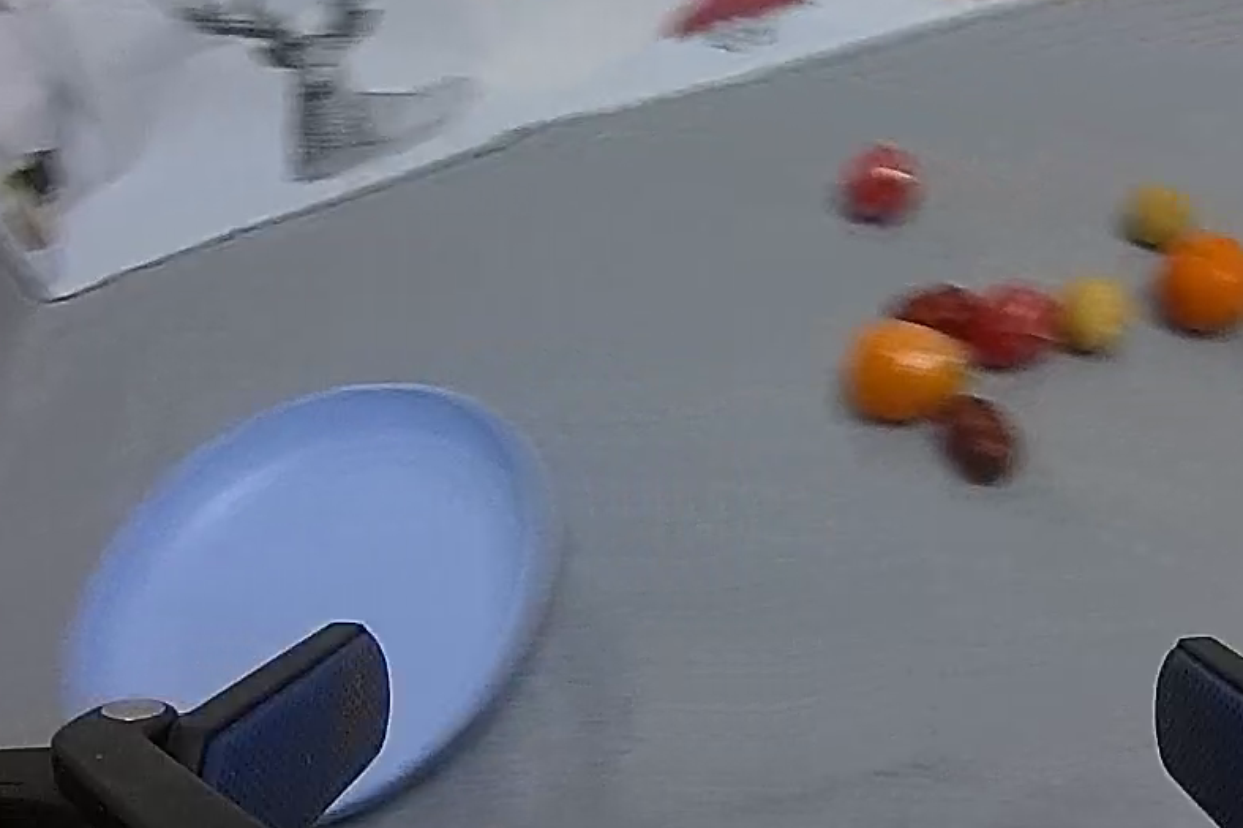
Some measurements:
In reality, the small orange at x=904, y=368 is 4.1 cm wide.
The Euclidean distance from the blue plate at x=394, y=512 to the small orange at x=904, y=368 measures 19.9 cm.
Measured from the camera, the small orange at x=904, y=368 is 41.2 cm away.
